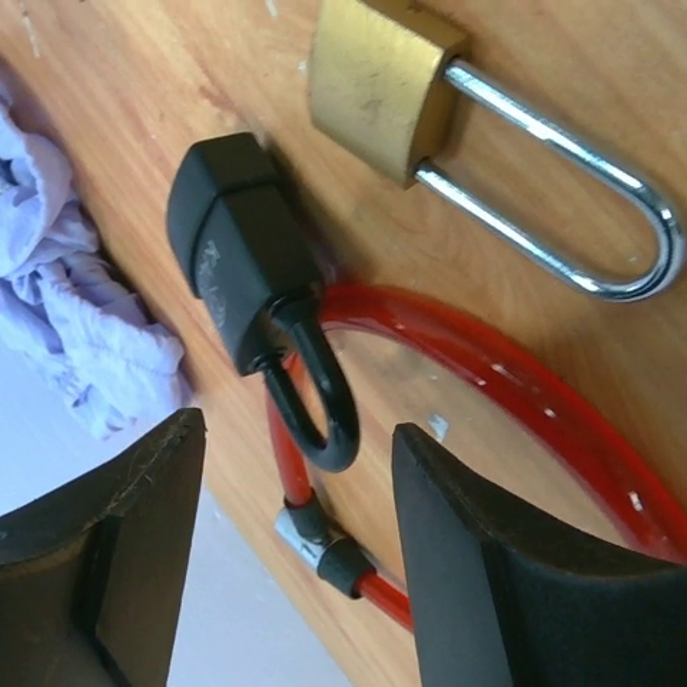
Input: If you edit the photo so the black padlock seen at (235, 251) and the brass padlock seen at (378, 86) trade places, would the black padlock seen at (235, 251) then be on the left or right of the brass padlock seen at (378, 86)? Return JSON.
Output: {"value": "right"}
Input: Which direction, right or left in the image, do you nudge the brass padlock seen at (378, 86) to move it nearer the black padlock seen at (235, 251)? Return JSON.
Output: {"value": "left"}
Input: To touch the brass padlock seen at (378, 86), would the camera have to travel farther than the black padlock seen at (235, 251) is from it? Return JSON.
Output: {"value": "no"}
